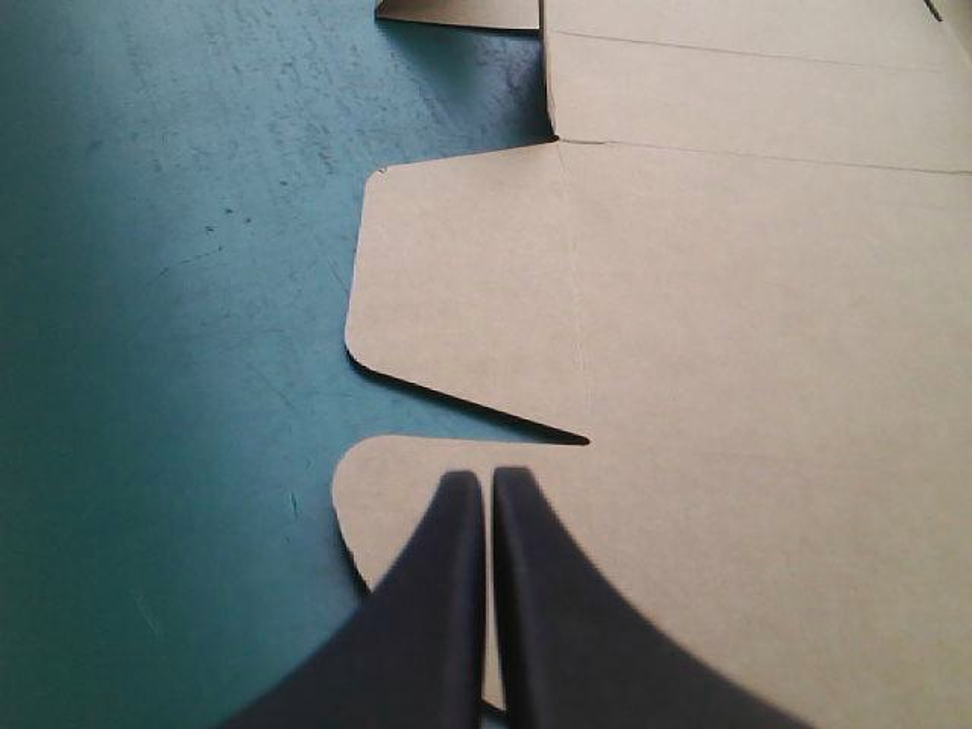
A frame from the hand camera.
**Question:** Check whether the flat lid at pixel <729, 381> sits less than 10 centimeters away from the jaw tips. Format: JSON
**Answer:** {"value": false}

